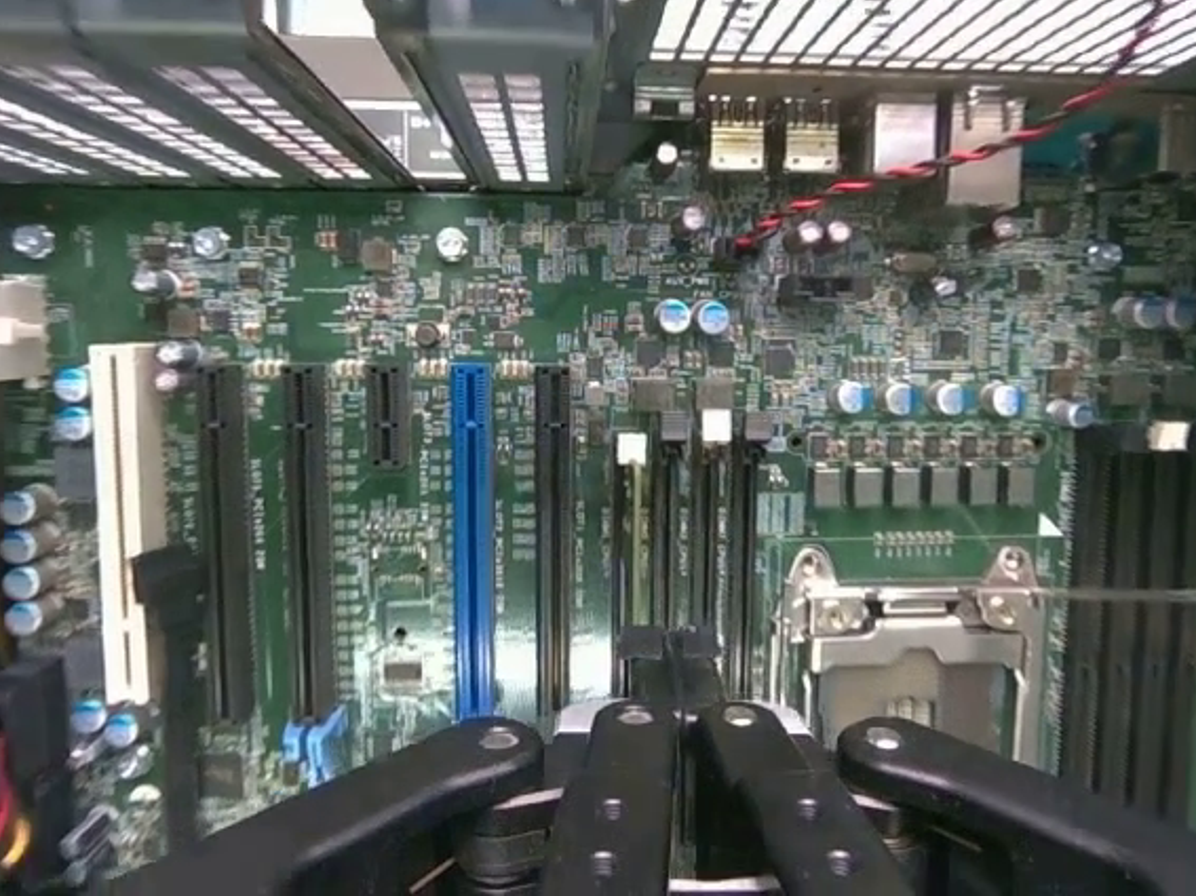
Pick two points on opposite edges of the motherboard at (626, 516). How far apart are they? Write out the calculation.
Real size ~ 27.3 cm
Edge pixels: (4, 529), (1069, 507)
Size in pixels = sqrt((1069 - 4)**2 + (529 - 507)**2) = 1065 px
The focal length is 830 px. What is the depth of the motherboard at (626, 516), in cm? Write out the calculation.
Depth = focal length * real size / size in pixels = 830 * 27.3 / 1065 = 21.3 cm
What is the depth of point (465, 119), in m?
0.138
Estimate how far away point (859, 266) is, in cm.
21.5
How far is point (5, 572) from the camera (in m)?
0.201
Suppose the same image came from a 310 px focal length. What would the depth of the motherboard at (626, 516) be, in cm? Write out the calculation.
Depth = focal length * real size / size in pixels = 310 * 27.3 / 1065 = 7.9 cm
